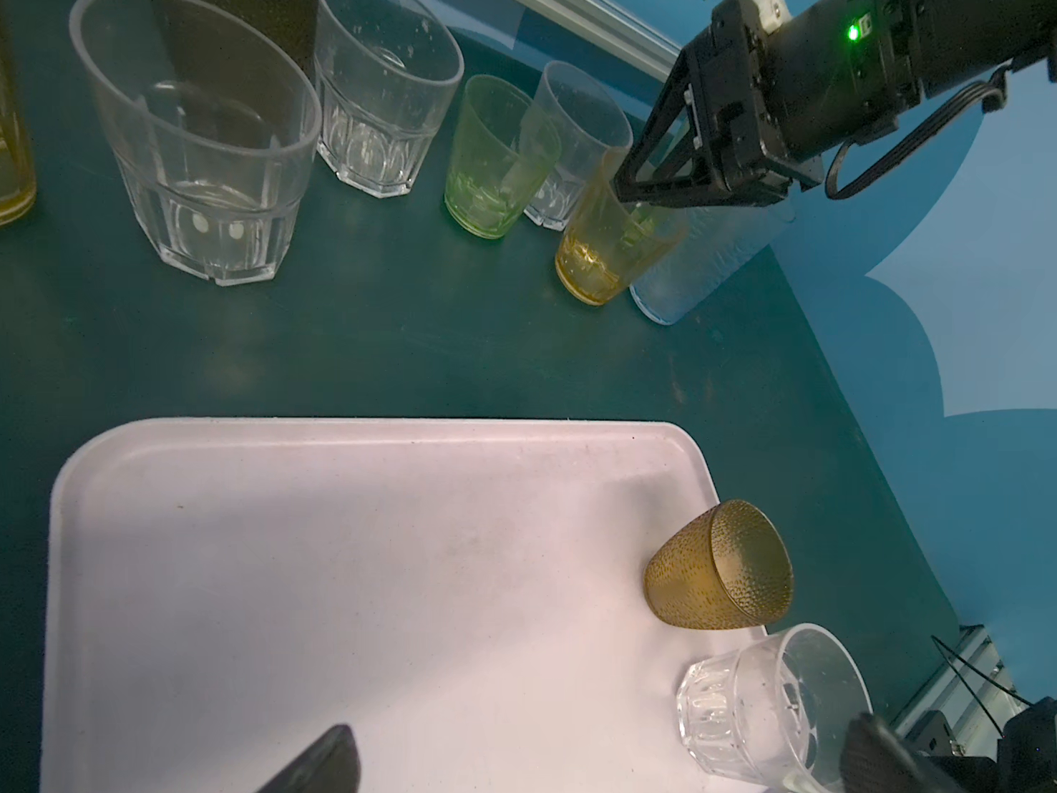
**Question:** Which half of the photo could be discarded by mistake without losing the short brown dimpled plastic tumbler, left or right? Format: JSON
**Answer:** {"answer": "left"}

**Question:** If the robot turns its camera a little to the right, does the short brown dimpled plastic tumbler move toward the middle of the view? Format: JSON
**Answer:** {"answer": "yes"}

